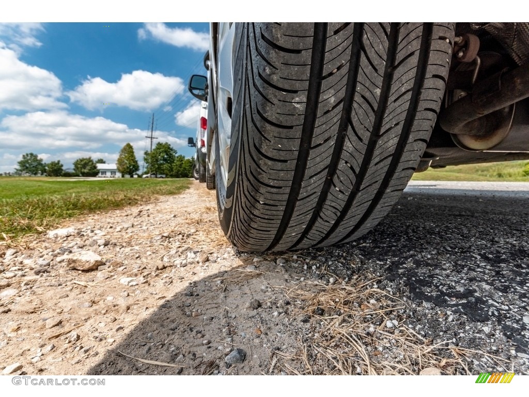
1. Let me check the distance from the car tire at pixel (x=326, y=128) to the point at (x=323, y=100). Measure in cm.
2.7 centimeters
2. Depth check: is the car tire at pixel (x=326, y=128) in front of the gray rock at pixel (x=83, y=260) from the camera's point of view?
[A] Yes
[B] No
A
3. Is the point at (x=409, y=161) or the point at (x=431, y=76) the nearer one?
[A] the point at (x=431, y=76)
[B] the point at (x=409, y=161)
A
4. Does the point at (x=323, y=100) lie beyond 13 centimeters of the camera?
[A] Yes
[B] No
A
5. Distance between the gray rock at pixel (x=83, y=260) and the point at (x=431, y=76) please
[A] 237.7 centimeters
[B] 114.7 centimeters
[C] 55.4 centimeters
C
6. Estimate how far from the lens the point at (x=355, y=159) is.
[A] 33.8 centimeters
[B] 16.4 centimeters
A
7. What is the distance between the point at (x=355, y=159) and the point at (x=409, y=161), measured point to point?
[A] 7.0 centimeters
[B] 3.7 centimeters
A
